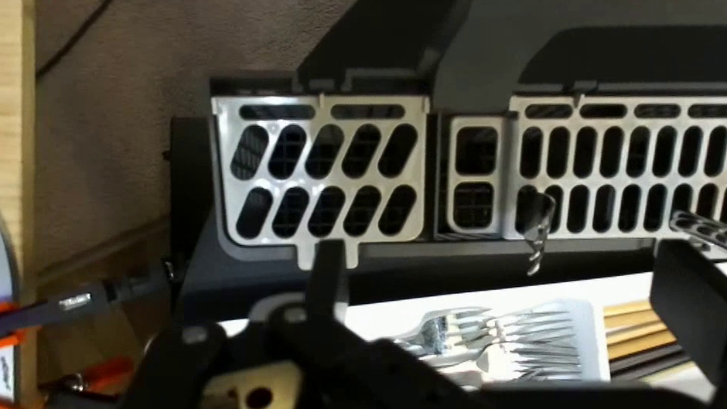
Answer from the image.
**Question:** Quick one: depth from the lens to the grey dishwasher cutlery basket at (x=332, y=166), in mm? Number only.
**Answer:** 246

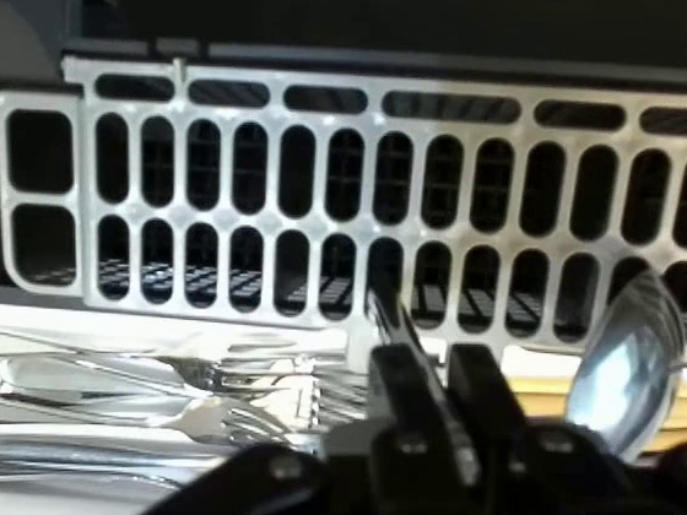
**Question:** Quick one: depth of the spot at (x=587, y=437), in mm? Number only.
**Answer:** 133

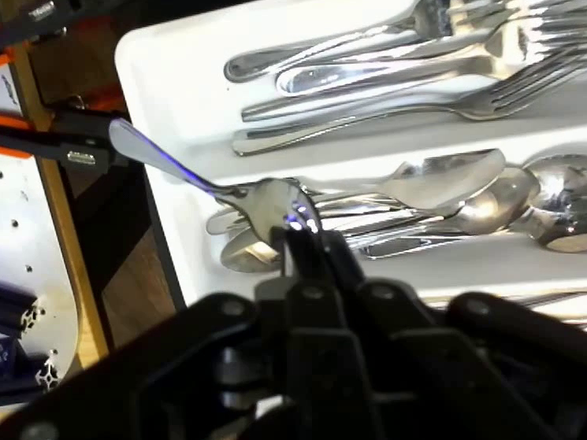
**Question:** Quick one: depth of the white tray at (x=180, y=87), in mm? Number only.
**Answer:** 365

